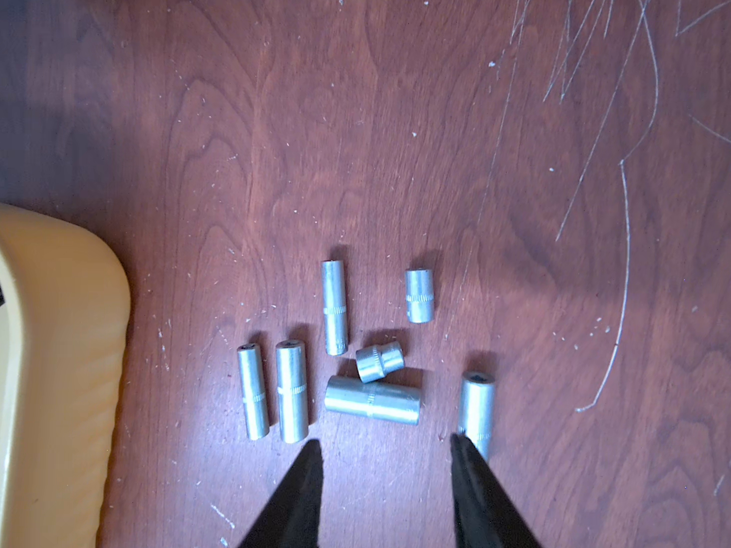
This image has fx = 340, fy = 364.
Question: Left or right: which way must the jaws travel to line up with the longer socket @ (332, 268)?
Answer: left

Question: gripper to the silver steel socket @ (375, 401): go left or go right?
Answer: left

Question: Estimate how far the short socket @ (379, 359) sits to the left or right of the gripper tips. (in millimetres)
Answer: 9 left

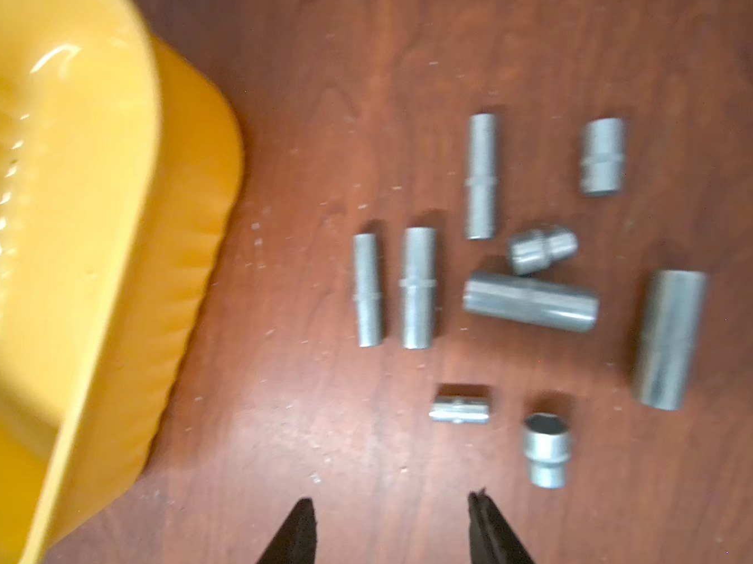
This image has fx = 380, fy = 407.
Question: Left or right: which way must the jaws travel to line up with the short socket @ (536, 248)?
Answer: right

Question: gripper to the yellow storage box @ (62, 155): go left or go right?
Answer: left

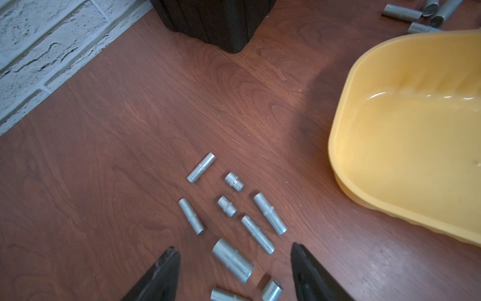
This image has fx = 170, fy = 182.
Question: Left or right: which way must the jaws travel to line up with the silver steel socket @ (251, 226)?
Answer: right

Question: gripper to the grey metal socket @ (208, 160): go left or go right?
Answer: left

